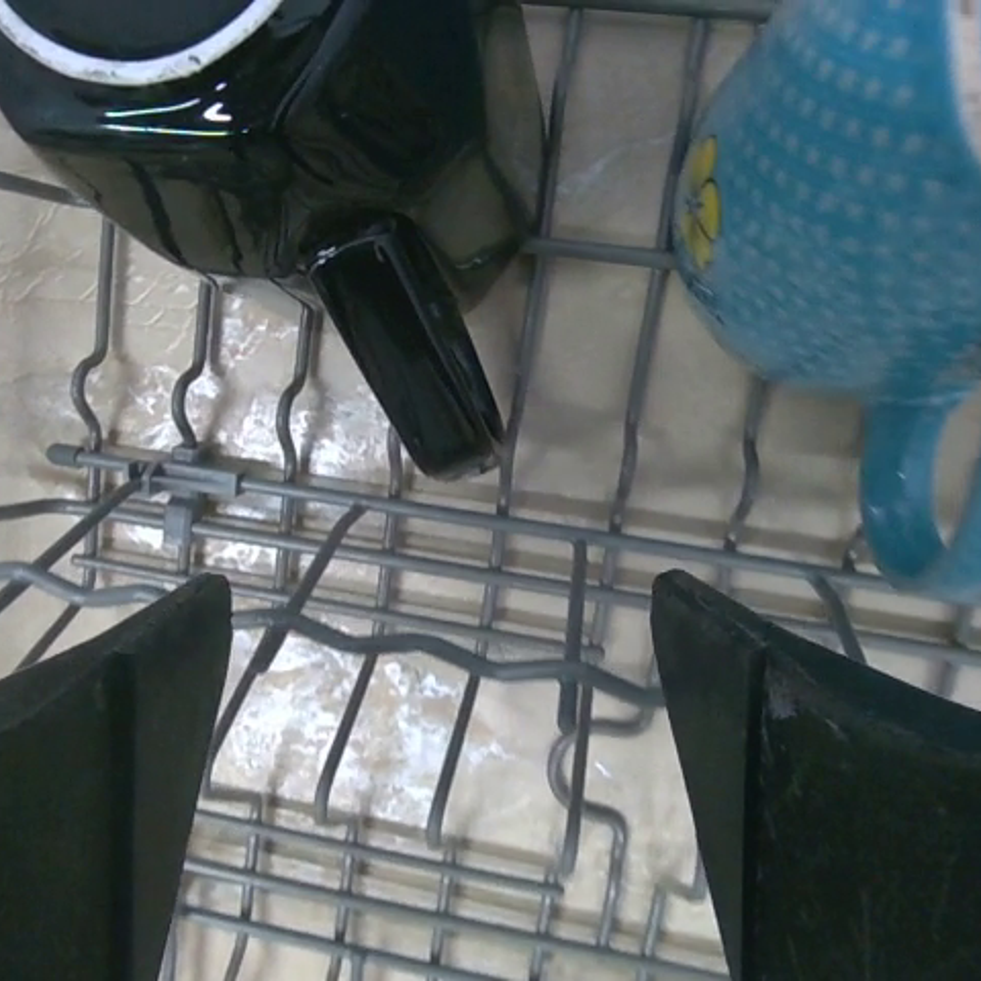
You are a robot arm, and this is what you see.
If we want the gripper closer to the black mug at (248,123), do we nudge it right or left?
Options: left | right
left
To bring the black mug at (248,123) to the blue mug at (861,205), should the robot move it toward the left or the right side of the image?
Options: left | right
right
